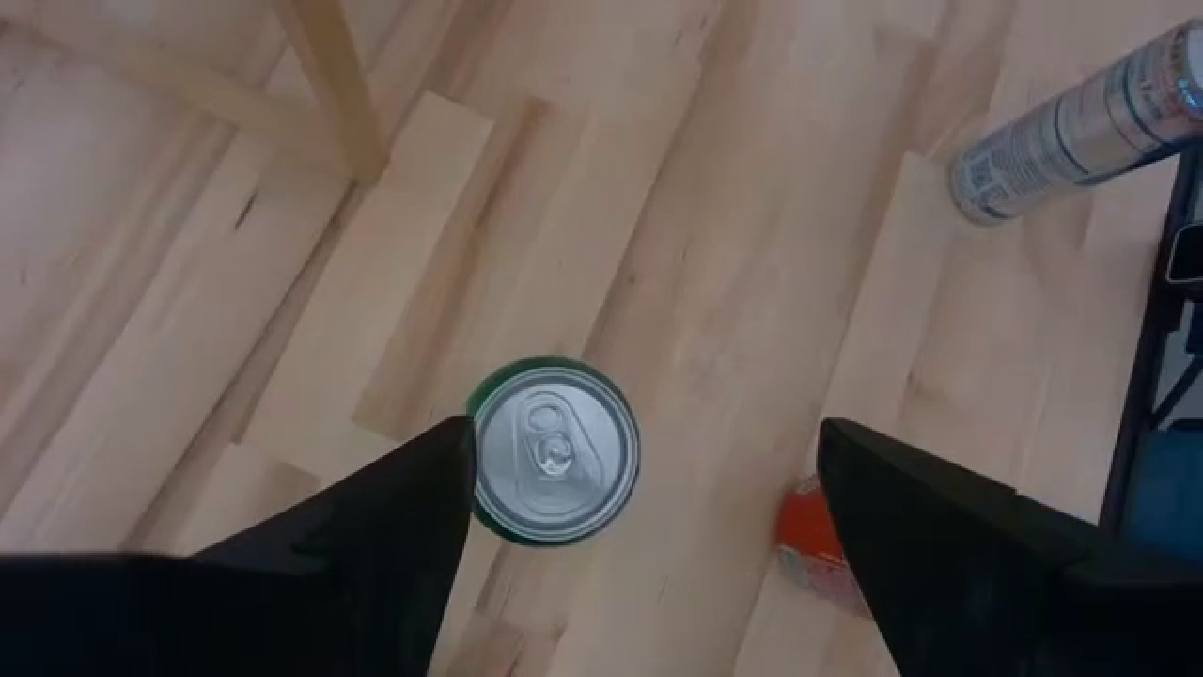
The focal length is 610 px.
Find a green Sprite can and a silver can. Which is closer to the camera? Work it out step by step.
Green Sprite can: at (557, 433), depth ≈ 19.3 cm
Silver can: at (1117, 123), depth ≈ 28.5 cm
Depths: 19.3 < 28.5
Answer: green Sprite can
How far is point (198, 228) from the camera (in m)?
0.29
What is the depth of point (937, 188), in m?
0.38
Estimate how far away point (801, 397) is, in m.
0.35
